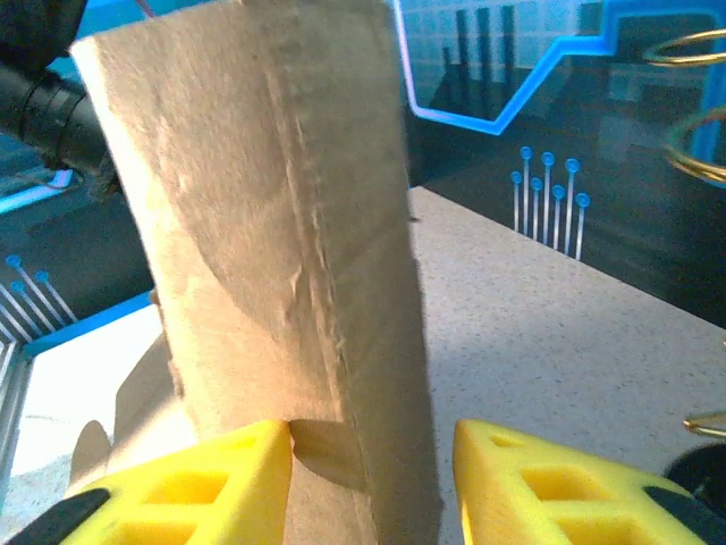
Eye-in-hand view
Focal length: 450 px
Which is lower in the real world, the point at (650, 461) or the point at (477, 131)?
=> the point at (650, 461)
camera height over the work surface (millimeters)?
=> 360 mm
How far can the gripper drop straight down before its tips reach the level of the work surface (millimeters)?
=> 280 mm
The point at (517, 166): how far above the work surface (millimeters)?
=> 102 mm
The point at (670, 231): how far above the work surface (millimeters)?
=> 83 mm
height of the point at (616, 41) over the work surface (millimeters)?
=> 257 mm
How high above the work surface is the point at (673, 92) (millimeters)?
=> 216 mm
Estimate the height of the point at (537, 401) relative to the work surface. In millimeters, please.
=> 0 mm
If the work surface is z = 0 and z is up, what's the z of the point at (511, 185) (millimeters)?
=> 70 mm
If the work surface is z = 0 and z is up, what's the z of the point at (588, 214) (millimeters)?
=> 69 mm
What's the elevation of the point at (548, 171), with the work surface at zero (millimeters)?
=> 107 mm
